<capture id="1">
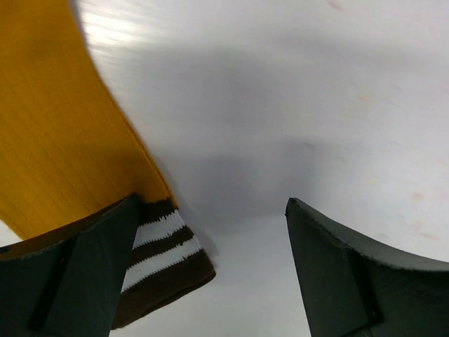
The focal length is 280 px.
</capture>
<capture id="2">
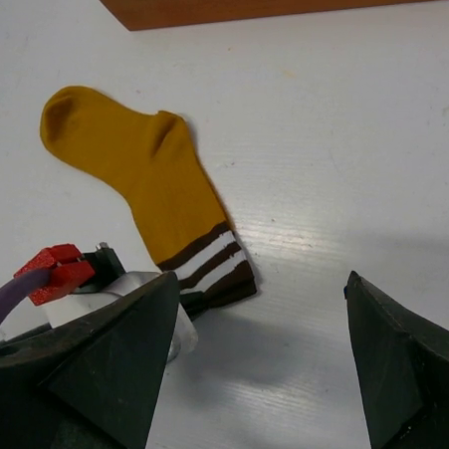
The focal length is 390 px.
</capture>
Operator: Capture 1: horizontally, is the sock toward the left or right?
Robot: left
